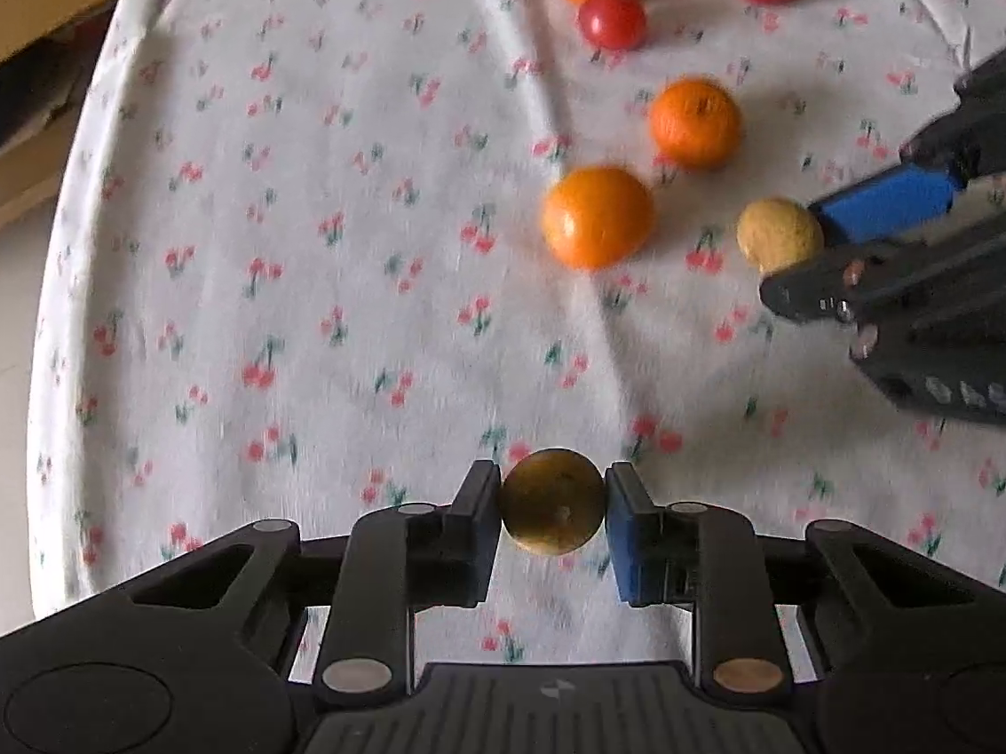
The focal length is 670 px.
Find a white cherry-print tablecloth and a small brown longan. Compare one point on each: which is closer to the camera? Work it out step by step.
White cherry-print tablecloth: pixel (293, 226), depth ≈ 23.1 cm
Small brown longan: pixel (552, 503), depth ≈ 13.8 cm
Compare the depths: 13.8 < 23.1
Closer: small brown longan
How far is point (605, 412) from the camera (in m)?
0.190
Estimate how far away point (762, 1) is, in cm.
25.9
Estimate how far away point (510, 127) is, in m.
0.243
